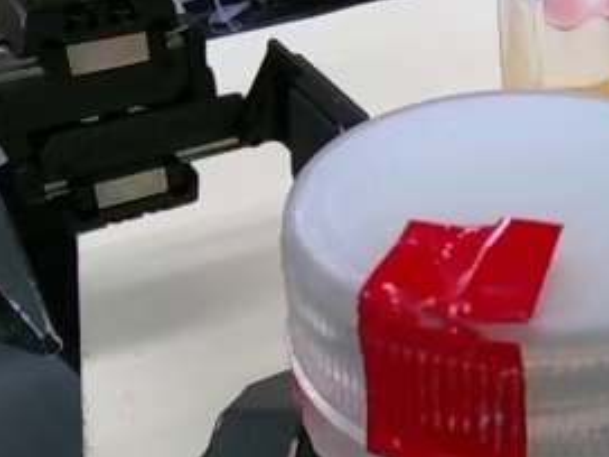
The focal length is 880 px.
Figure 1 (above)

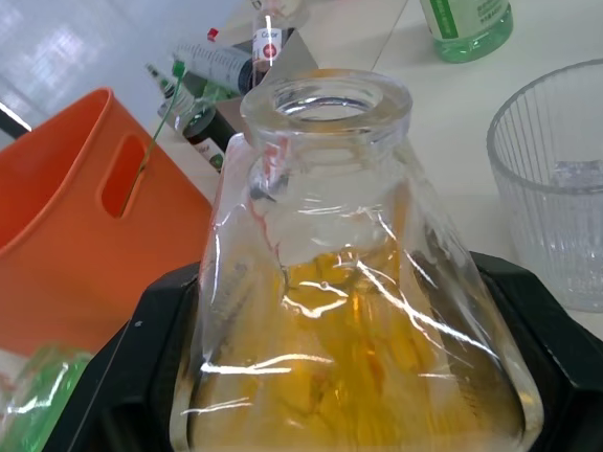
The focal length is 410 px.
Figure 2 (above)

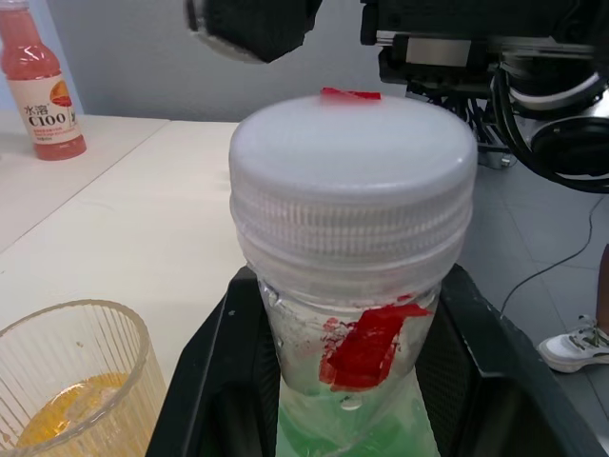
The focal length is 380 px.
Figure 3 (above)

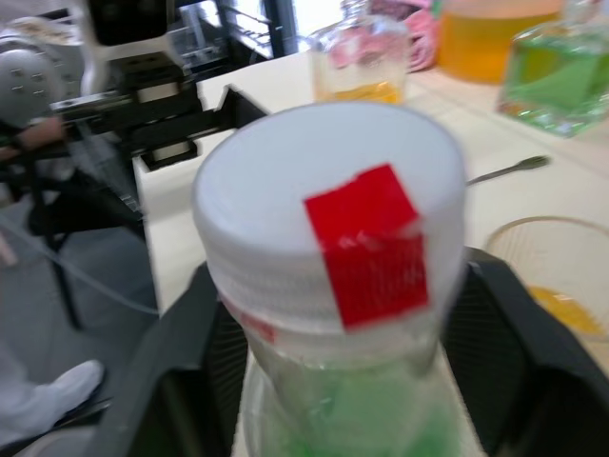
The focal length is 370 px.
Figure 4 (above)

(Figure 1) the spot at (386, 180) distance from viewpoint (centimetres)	7
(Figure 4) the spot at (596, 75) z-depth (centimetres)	35
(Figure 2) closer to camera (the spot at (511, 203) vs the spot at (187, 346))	spot at (187, 346)
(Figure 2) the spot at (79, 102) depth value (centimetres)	33
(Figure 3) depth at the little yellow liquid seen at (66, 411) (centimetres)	17
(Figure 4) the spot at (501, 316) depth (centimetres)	6
